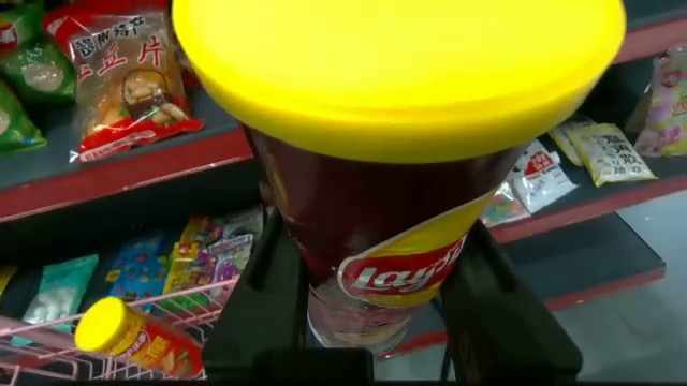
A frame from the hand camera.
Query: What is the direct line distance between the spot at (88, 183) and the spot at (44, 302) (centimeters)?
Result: Roughly 56.7 centimetres.
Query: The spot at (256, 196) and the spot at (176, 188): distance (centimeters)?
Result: Roughly 20.0 centimetres.
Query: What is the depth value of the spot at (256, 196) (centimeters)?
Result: Roughly 96.5 centimetres.
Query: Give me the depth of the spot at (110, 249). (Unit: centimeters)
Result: Roughly 93.9 centimetres.
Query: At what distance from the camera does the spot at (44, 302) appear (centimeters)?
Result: Roughly 83.3 centimetres.
